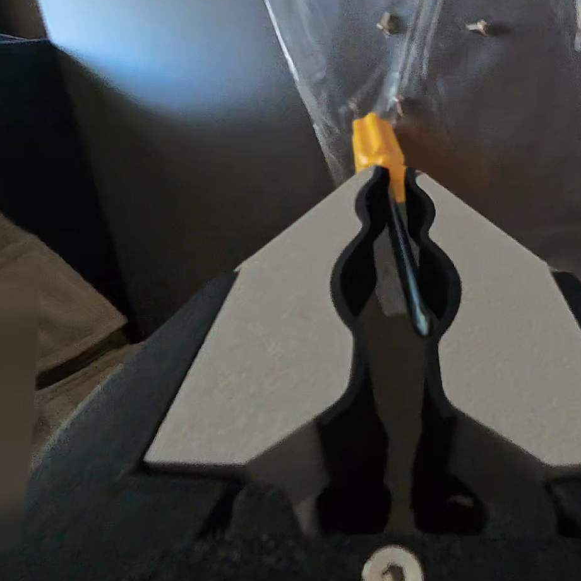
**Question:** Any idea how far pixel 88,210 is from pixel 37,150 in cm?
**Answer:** 4.2

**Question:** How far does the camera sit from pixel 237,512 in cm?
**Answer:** 6.5

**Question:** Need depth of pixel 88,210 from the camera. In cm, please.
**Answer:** 33.3

